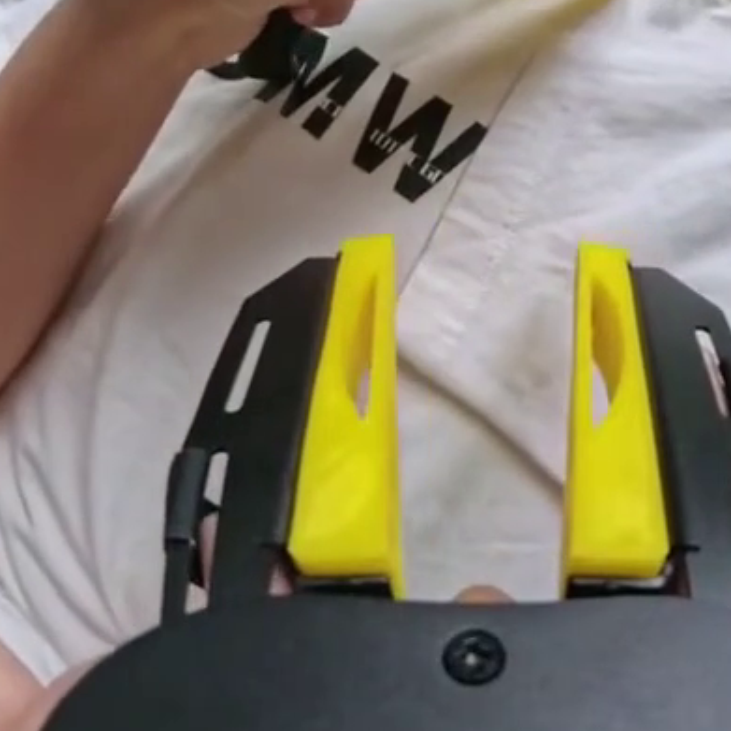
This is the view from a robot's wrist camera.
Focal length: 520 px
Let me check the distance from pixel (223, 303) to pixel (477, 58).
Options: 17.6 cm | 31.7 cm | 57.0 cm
17.6 cm
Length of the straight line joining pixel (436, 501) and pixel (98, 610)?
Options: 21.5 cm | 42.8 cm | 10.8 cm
21.5 cm
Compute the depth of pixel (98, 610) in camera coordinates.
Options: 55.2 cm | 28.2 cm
28.2 cm
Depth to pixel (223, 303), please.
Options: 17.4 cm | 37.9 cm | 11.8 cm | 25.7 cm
25.7 cm
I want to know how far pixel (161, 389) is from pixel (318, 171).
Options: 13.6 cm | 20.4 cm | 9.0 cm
13.6 cm
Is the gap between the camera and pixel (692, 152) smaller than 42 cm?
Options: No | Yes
Yes
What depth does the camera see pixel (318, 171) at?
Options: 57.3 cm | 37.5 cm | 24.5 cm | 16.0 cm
24.5 cm
